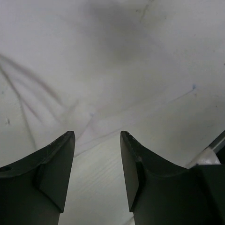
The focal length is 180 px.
Taking the point at [112, 78] as the reference, how far behind it is the point at [216, 66] in depth in meters? Digits only.
=> 0.066
Taking the point at [44, 102] as the reference, how far behind it is the point at [111, 77] in depth in meters? Digits only.
=> 0.034
what depth is the point at [176, 72] at
Report lengths in meters. Digits only.
=> 0.291
Depth reading at the point at [167, 86] in meters? Digits only.
=> 0.282
Guess how far the point at [203, 86] is from the lens. Report lengths in meters. Digits only.
=> 0.304
